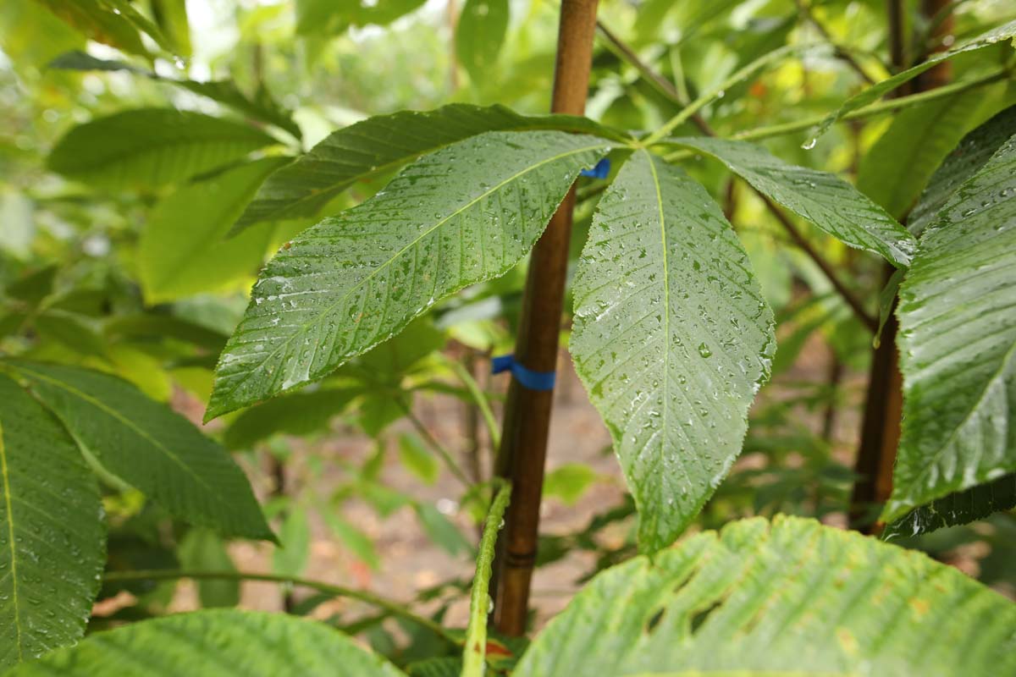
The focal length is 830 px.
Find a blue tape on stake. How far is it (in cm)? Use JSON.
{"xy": [523, 373], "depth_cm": 34.9}
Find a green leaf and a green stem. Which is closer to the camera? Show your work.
Green leaf: pixel (395, 257), depth ≈ 25.2 cm
Green stem: pixel (280, 579), depth ≈ 37.6 cm
Compare the depths: 25.2 < 37.6
Closer to the camera: green leaf
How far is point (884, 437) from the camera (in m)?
0.508
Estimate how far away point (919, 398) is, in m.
0.200
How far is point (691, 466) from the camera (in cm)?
22.2
